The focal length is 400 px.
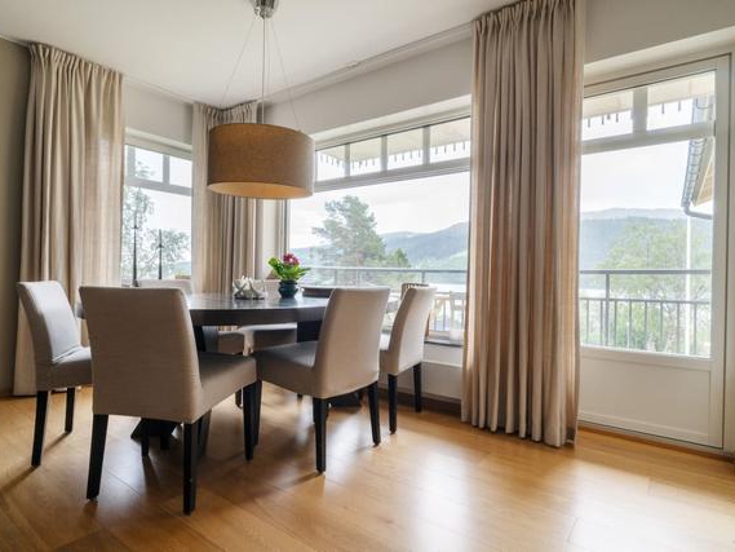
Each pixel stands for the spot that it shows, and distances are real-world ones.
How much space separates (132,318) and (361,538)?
45.1 inches

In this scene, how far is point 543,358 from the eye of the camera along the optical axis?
7.84 ft

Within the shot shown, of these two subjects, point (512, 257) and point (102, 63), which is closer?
point (512, 257)

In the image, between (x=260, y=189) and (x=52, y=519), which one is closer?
(x=52, y=519)

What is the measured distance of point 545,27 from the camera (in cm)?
242

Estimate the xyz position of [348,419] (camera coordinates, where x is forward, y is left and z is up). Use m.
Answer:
(2.65, 0.13, -0.94)

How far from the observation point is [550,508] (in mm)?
1673

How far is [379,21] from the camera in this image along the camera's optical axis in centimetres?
271

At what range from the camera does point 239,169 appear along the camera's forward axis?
6.93 ft

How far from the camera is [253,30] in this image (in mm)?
2797

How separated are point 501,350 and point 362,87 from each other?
242 centimetres

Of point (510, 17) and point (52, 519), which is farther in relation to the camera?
point (510, 17)

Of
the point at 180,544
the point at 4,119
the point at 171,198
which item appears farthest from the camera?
the point at 171,198

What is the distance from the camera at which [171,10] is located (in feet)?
8.44

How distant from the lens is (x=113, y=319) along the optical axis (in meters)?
1.49

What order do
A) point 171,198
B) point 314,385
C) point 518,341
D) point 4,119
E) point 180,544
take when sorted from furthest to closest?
point 171,198 > point 4,119 > point 518,341 > point 314,385 > point 180,544

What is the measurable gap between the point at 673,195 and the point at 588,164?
0.50 metres

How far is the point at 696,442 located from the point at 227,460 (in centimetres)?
248

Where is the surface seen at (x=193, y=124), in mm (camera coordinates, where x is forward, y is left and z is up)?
(4096, 1789, 1547)

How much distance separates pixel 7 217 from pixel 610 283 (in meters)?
4.28

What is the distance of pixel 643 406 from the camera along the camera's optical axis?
2.38m

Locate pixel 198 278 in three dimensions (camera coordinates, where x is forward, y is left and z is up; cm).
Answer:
(411, 174, -3)

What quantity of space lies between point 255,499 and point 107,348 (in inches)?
33.4
